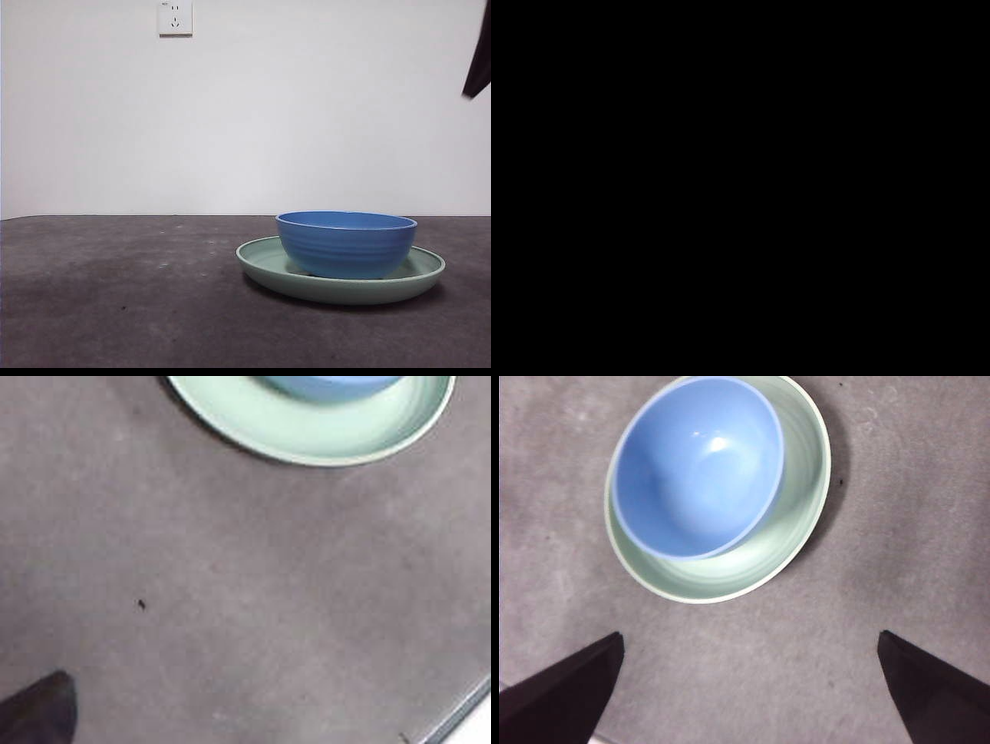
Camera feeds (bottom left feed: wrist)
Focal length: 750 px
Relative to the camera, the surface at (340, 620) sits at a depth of 0.43 meters.
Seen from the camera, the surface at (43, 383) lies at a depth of 0.47 meters.
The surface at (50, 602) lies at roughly 0.41 meters from the camera.
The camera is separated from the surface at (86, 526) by 0.43 meters.
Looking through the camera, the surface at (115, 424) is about 0.46 meters away.
